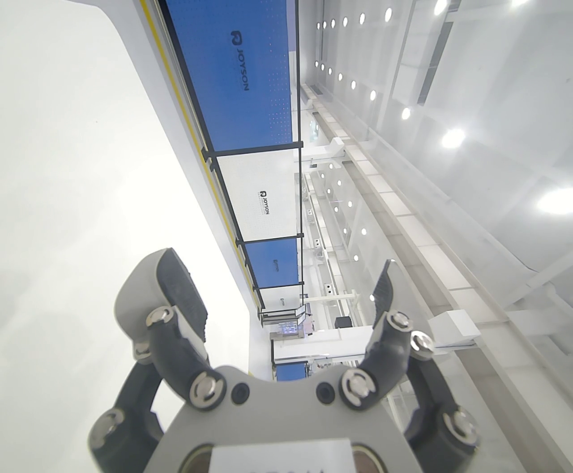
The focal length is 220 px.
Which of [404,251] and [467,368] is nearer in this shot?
[467,368]

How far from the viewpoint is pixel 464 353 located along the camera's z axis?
365.1 centimetres

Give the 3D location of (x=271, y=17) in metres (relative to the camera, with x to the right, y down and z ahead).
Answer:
(-0.085, -1.749, 1.482)

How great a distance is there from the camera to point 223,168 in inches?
88.98

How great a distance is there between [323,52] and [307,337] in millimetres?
11753

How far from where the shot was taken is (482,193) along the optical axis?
148.04 inches

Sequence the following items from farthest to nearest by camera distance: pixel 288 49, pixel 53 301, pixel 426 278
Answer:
1. pixel 426 278
2. pixel 288 49
3. pixel 53 301

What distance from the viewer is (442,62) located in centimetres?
426.4

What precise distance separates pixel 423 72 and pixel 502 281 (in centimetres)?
497.7

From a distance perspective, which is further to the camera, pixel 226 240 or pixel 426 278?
pixel 426 278

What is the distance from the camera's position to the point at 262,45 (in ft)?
5.236

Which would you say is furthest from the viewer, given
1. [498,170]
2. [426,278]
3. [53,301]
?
[426,278]

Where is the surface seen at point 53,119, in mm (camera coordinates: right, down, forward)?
(-215, -122, 181)

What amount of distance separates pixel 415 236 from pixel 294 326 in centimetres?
352.5

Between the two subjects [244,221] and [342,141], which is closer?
[244,221]

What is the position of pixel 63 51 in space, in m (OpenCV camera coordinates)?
(-0.224, -0.202, 0.191)

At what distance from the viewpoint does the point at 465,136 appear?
3.970 meters

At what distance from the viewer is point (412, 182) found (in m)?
5.314

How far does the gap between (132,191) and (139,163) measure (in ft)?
0.160

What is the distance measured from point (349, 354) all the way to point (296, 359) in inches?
42.86

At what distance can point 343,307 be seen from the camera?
5.854 m

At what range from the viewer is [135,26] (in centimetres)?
115.0

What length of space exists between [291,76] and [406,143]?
16.593 ft
